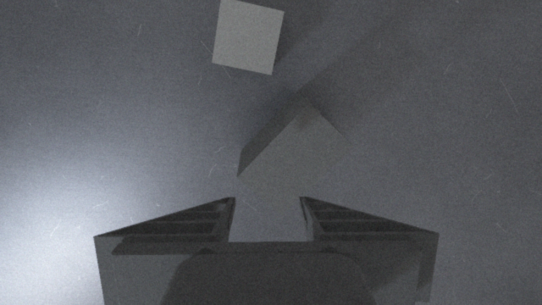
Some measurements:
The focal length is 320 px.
Query: Of pixel (427,3) and the block at (247,36), which one is farther from the camera?
Result: pixel (427,3)
Query: Guess how far pixel (59,102) is from the lens.
Result: about 0.204 meters
Query: What depth would a depth sensor at the camera report for pixel (208,70)?
Result: about 0.201 meters
Query: Pixel (155,24) is less than 0.1 meters from camera, true?
Result: nope
Query: What is the distance between the camera and pixel (363,78)?
Result: about 0.207 meters
Query: How far off is pixel (33,33) from whoever took this picture?
Result: about 0.191 meters
